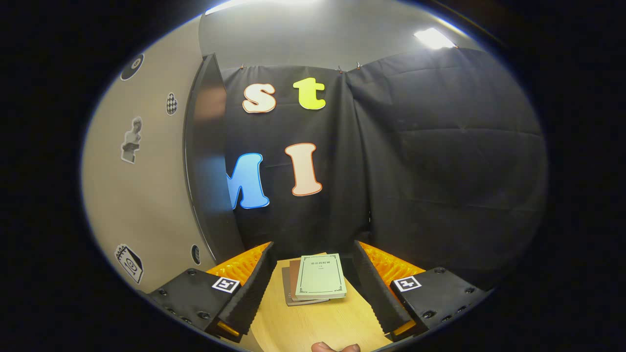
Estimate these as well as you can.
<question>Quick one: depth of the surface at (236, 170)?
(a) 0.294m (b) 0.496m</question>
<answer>(b)</answer>
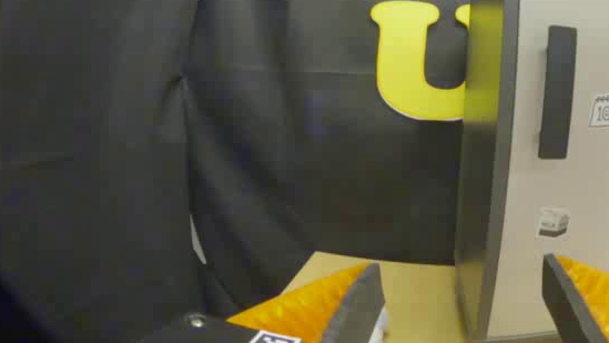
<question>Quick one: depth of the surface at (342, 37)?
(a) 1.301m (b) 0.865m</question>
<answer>(b)</answer>
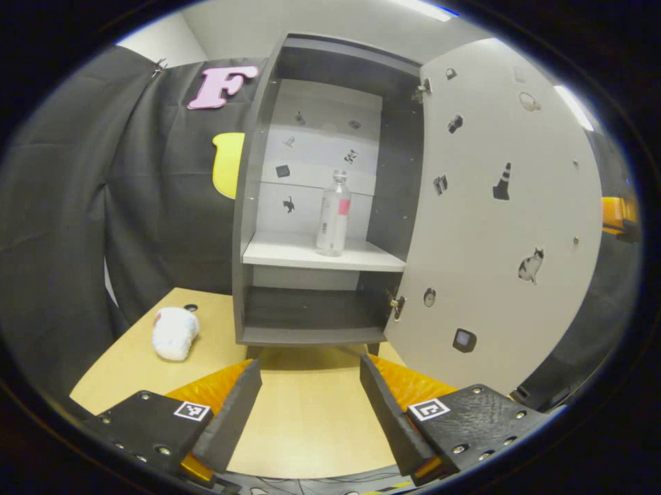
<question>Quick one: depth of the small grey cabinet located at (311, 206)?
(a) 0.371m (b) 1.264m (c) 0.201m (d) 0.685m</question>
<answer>(d)</answer>
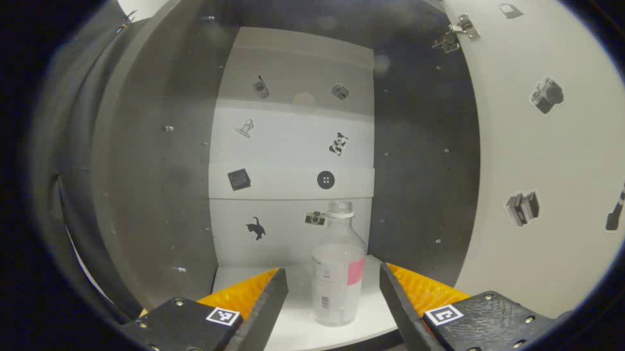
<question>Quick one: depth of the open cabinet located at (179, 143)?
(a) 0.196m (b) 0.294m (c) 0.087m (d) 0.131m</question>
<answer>(a)</answer>
